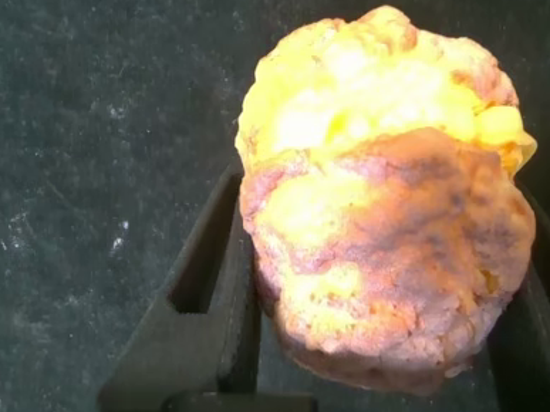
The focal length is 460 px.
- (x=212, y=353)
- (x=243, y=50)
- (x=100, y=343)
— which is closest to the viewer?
(x=212, y=353)

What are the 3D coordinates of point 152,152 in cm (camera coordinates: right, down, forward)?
(-3.2, -1.4, 12.6)

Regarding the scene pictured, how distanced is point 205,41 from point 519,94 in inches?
3.13

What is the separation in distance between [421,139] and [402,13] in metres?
0.03

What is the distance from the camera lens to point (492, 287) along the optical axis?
0.282 feet

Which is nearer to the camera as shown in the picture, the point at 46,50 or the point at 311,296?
the point at 311,296

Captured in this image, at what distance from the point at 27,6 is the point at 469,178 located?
0.360ft

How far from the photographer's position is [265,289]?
0.10 metres

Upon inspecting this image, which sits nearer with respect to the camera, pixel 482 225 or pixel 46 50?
pixel 482 225

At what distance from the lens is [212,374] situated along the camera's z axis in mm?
78

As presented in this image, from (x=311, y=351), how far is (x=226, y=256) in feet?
0.09

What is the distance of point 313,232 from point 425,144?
0.087 feet

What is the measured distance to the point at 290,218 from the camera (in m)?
0.09

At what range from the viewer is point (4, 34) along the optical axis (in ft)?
0.39

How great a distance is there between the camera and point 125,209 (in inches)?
5.23

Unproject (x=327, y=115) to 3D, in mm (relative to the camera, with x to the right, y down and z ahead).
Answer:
(11, -18, 93)

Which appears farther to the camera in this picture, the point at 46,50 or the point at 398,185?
the point at 46,50

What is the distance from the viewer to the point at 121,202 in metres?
0.13

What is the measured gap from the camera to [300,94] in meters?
0.10

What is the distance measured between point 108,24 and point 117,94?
17mm

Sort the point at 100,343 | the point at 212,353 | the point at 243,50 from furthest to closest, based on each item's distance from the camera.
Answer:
the point at 100,343
the point at 243,50
the point at 212,353

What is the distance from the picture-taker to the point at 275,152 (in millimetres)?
98

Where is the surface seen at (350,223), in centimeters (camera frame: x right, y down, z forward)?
(1.4, 0.3, 8.3)
